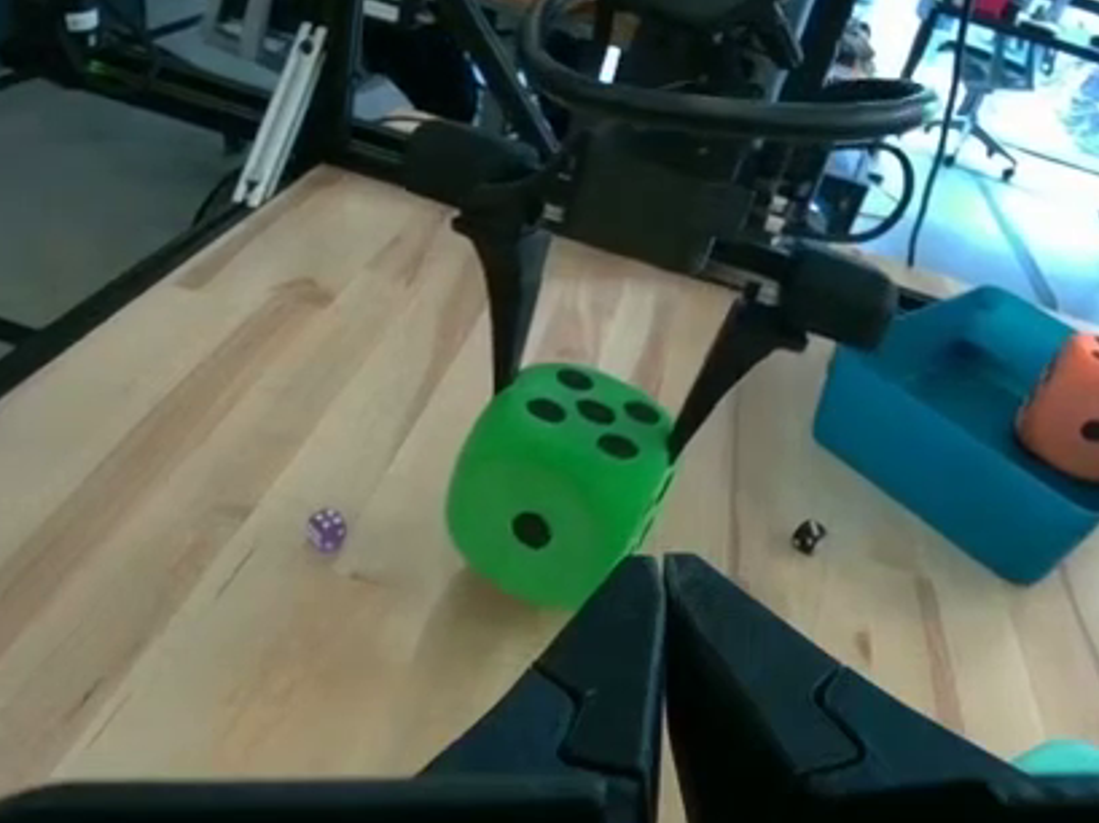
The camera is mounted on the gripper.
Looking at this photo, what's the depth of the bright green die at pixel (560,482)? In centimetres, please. 34.0
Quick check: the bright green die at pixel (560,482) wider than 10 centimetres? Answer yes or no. No.
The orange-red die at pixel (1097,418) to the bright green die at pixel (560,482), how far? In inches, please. 17.4
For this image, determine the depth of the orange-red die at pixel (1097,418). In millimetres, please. 596
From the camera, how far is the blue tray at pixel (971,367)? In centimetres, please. 72.9
